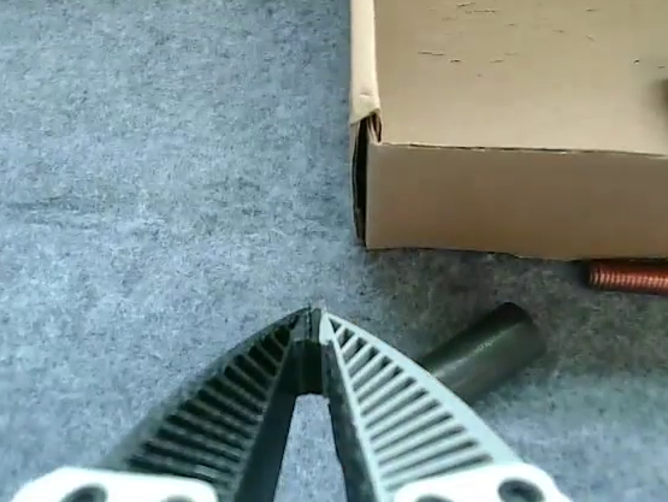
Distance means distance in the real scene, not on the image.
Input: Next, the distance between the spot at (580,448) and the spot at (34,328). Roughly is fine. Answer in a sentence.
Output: The spot at (34,328) lies at a distance from the spot at (580,448) of about 16 cm.
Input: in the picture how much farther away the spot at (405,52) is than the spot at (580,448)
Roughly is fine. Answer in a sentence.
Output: Relative to the spot at (580,448), the spot at (405,52) is further back by 6 cm.
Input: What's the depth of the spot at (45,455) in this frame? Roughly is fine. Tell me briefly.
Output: The spot at (45,455) sits 15 cm from the camera.
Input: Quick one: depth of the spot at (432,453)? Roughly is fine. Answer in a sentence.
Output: The range from the camera to the spot at (432,453) is 9 cm.
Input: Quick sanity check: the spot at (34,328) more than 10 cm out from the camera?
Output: yep
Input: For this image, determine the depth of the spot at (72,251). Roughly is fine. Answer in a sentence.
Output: Judging by eye, the spot at (72,251) is 18 cm from the camera.
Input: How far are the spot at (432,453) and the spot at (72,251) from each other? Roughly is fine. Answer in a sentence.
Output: The spot at (72,251) lies at a distance from the spot at (432,453) of about 14 cm.
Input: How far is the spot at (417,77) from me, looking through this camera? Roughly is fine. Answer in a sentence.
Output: From the viewpoint of this photo, the spot at (417,77) is 20 cm away.
